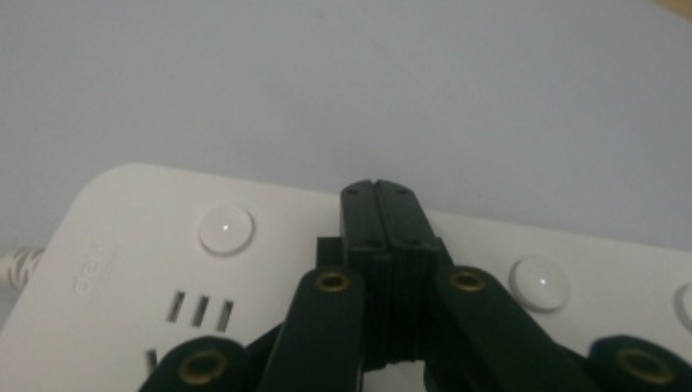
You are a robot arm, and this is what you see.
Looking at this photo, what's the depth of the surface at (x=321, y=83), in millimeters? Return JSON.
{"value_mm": 176}
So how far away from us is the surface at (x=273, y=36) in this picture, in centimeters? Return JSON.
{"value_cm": 18.9}
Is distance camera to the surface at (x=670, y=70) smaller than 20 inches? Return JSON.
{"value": true}
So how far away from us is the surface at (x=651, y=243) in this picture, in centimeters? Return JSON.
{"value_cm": 15.0}
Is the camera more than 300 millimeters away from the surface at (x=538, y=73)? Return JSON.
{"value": false}
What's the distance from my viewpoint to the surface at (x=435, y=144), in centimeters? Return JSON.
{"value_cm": 16.4}
